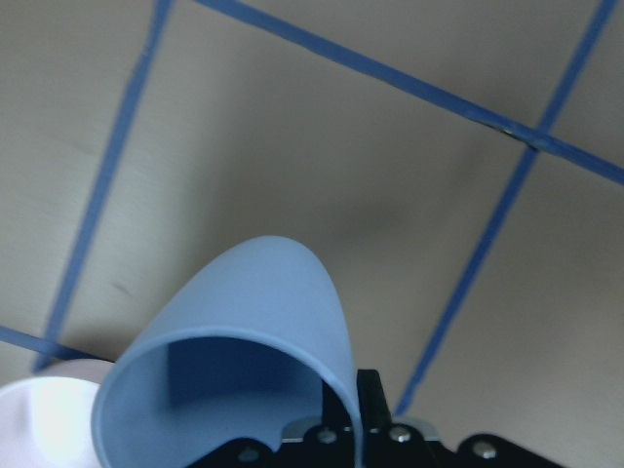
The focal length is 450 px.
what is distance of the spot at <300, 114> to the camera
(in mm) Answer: 281 mm.
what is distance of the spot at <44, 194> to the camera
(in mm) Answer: 280 mm.
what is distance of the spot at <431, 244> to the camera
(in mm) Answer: 304 mm.
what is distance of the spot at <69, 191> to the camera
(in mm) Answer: 281 mm.
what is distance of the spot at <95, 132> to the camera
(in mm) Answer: 275 mm.
